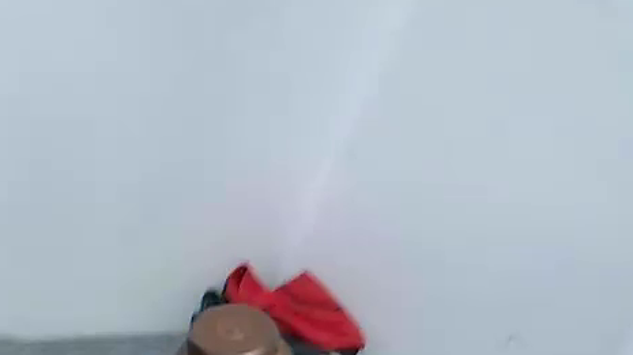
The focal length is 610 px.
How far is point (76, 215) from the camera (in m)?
0.604
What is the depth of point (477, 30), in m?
0.717
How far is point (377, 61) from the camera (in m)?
0.801
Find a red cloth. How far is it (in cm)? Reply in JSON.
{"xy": [304, 309], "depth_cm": 81.1}
